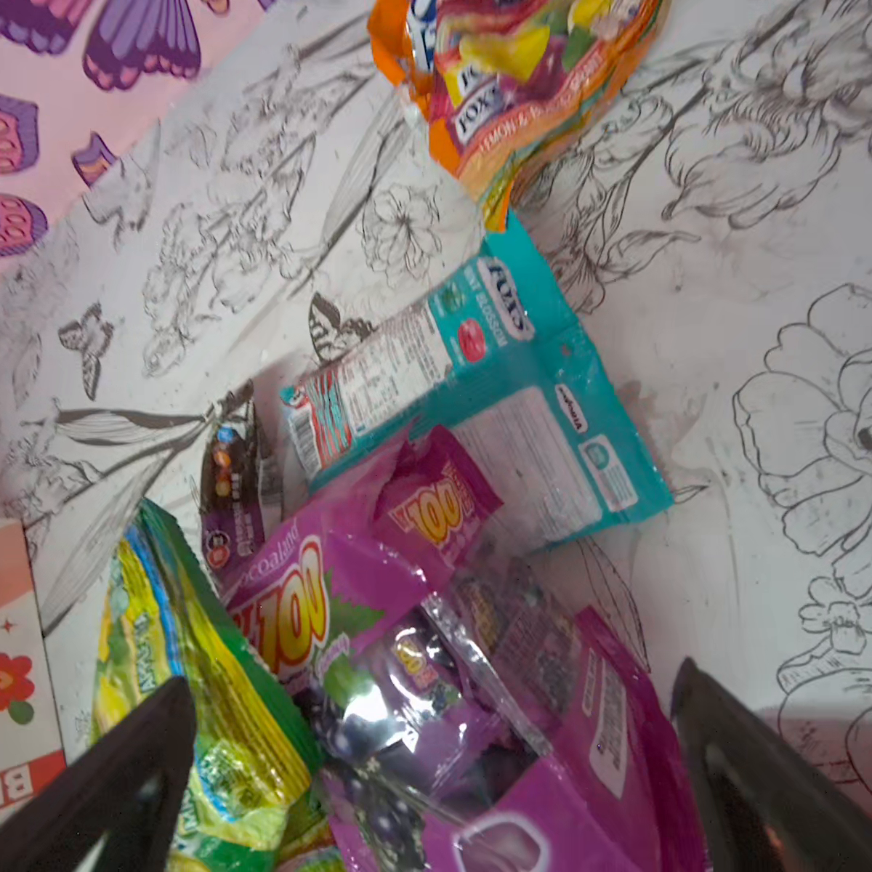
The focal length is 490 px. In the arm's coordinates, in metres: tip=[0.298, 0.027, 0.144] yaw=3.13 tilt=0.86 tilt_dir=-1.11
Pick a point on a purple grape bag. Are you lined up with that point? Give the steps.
Purple grape bag: at (466, 679)
Going straight down, the gripper lands at: (526, 665)
Gap right in the picture ~ -0.014 m
Gap up in the picture ~ -0.003 m
Picture right, in the arm's axes = (cos(yaw), sin(yaw)) = (cos(3.13), sin(3.13)) = (-1.000, 0.012)
Picture up, in the arm's axes = (-sin(yaw), cos(yaw)) = (-0.012, -1.000)
Move = gap right * picture right + gap up * picture up = -0.014 * (-1.000, 0.012) + (-0.003) * (-0.012, -1.000) = (0.014, 0.003) m
Goal = tip + move = (0.298, 0.027) + (0.014, 0.003) = (0.312, 0.030) m
Distance to move = sqrt(0.014**2 + 0.003**2) = 0.014 m
Lined up (within 0.02 m)? 0.014 < 0.02, so yes
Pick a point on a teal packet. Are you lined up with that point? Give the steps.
Teal packet: at (502, 392)
Going straight down, the gripper lands at: (526, 665)
Gap right in the picture ~ -0.017 m
Gap up in the picture ~ 0.093 m
Picture right, in the arm's axes = (cos(yaw), sin(yaw)) = (cos(3.13), sin(3.13)) = (-1.000, 0.012)
Picture up, in the arm's axes = (-sin(yaw), cos(yaw)) = (-0.012, -1.000)
Move = gap right * picture right + gap up * picture up = -0.017 * (-1.000, 0.012) + 0.093 * (-0.012, -1.000) = (0.016, -0.093) m
Goal = tip + move = (0.298, 0.027) + (0.016, -0.093) = (0.314, -0.066) m
Distance to move = sqrt(0.016**2 + (-0.093)**2) = 0.094 m
Lined up (within 0.02 m)? 0.094 >= 0.02, so no
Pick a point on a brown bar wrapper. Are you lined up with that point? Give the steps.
Brown bar wrapper: at (229, 484)
Going straight down, the gripper lands at: (526, 665)
Gap right in the picture ~ -0.182 m
Gap up in the picture ~ 0.069 m
Picture right, in the arm's axes = (cos(yaw), sin(yaw)) = (cos(3.13), sin(3.13)) = (-1.000, 0.012)
Picture up, in the arm's axes = (-sin(yaw), cos(yaw)) = (-0.012, -1.000)
Move = gap right * picture right + gap up * picture up = -0.182 * (-1.000, 0.012) + 0.069 * (-0.012, -1.000) = (0.181, -0.071) m
Goal = tip + move = (0.298, 0.027) + (0.181, -0.071) = (0.479, -0.044) m
Distance to move = sqrt(0.181**2 + (-0.071)**2) = 0.194 m
Lined up (within 0.02 m)? 0.194 >= 0.02, so no
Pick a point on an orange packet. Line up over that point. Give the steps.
Orange packet: at (509, 91)
Going straight down, the gripper lands at: (526, 665)
Gap right in the picture ~ -0.001 m
Gap up in the picture ~ 0.211 m
Picture right, in the arm's axes = (cos(yaw), sin(yaw)) = (cos(3.13), sin(3.13)) = (-1.000, 0.012)
Picture up, in the arm's axes = (-sin(yaw), cos(yaw)) = (-0.012, -1.000)
Move = gap right * picture right + gap up * picture up = -0.001 * (-1.000, 0.012) + 0.211 * (-0.012, -1.000) = (-0.002, -0.211) m
Goal = tip + move = (0.298, 0.027) + (-0.002, -0.211) = (0.296, -0.184) m
Distance to move = sqrt((-0.002)**2 + (-0.211)**2) = 0.211 m
Lined up before moving (within 0.02 m)? 0.211 >= 0.02, so no
